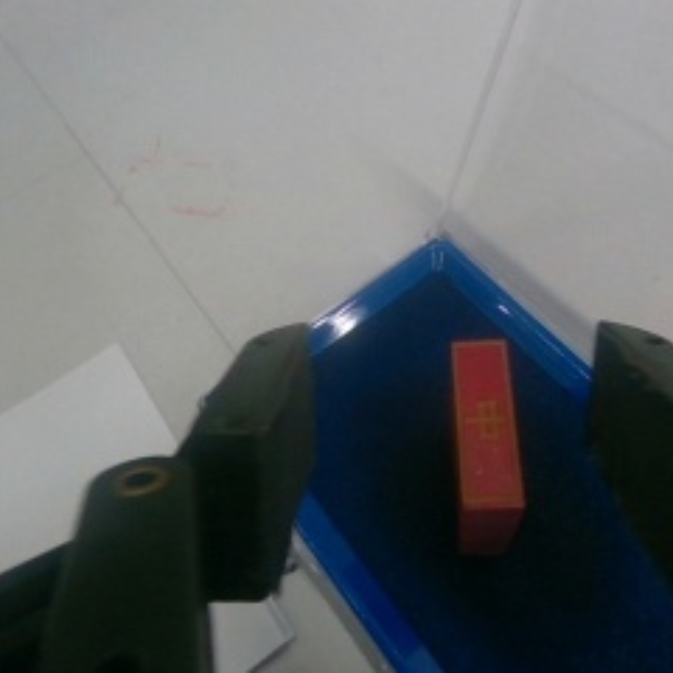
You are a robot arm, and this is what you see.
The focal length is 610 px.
Let's figure out how wide the small red block is. Measure in mm.
Answer: ~10 millimetres
Ranking the blue tray and the small red block by distance from the camera, which comes out farther?
Answer: the blue tray
